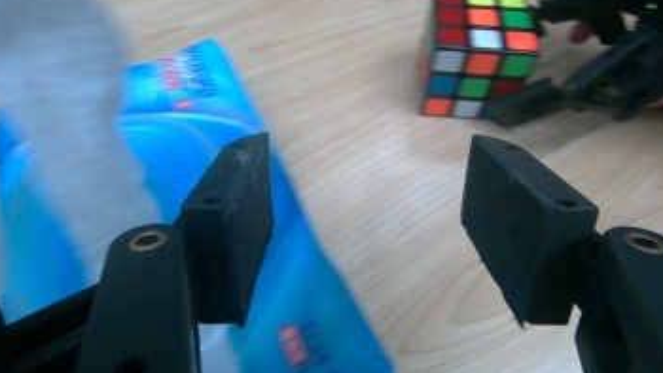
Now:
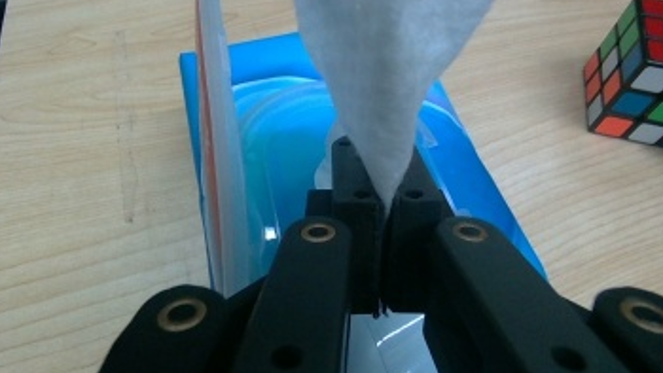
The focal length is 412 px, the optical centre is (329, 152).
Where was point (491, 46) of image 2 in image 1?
[336, 50]
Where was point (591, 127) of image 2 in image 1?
[422, 111]
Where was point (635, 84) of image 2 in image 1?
[436, 67]
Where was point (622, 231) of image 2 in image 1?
[452, 202]
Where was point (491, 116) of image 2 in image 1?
[335, 116]
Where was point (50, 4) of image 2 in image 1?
out of view
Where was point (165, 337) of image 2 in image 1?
on the gripper
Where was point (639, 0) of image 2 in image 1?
out of view
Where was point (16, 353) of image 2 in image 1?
out of view
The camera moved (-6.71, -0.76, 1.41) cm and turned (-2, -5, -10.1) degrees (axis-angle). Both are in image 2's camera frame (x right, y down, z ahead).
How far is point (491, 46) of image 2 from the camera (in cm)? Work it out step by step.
Match in image 1: (336, 50)
Lens distortion: small
Without the rotation = (336, 50) rotated by (2, 5, 10.1) degrees = (392, 40)
Disparity in x = 392 - 491 = -99 px
Pixels from centre = 392 - 329 = 63 px
Depth = (focal length * move right - pixels from centre * move ahead) / disparity = (412 * (-6.71) - 63 * 1.41) / (-99) = (-2764.52 - 88.83) / (-99) = -2853.35 / (-99) = 28.8 cm
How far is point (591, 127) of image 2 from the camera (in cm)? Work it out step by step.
Match in image 1: (422, 111)
Lens distortion: small
Without the rotation = (422, 111) rotated by (2, 5, 10.1) degrees = (468, 116)
Disparity in x = 468 - 591 = -123 px
Pixels from centre = 468 - 329 = 139 px
Depth = (focal length * move right - pixels from centre * move ahead) / disparity = (412 * (-6.71) - 139 * 1.41) / (-123) = (-2764.52 - 195.99) / (-123) = -2960.51 / (-123) = 24.1 cm
